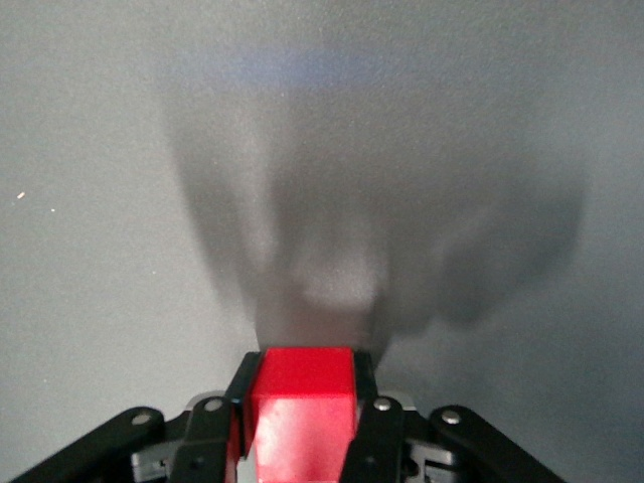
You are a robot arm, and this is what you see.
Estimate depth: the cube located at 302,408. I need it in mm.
Approx. 128 millimetres

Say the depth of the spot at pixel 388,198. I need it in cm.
Approx. 13.5 centimetres

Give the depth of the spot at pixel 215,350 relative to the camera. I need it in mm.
Approx. 165 millimetres

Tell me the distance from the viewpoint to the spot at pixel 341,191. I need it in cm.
Approx. 13.5 centimetres

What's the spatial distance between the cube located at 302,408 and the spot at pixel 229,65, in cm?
Approx. 11.3 centimetres

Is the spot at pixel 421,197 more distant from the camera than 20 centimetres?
No

